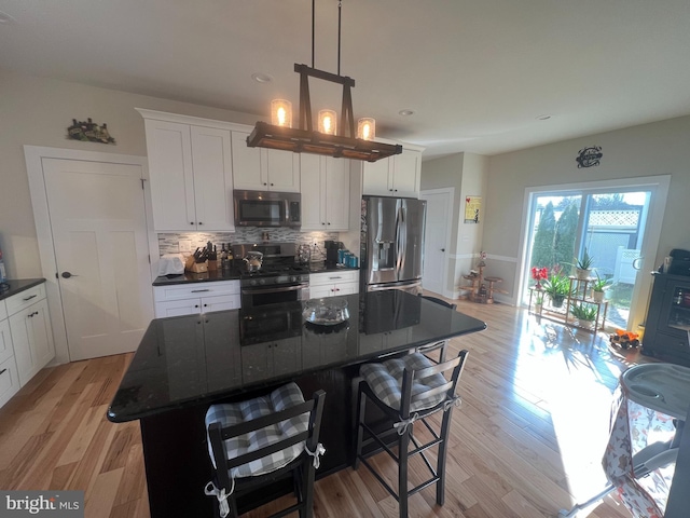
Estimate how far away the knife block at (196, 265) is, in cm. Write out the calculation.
Endpoints: (185, 264), (208, 264)
Actual span: about 25.7 cm
Span in pixels = 208 - 185 = 23 px
Focal length: about 280 px
Depth = focal length * actual span / span in pixels = 280 * 25.7 / 23 = 312.9 cm
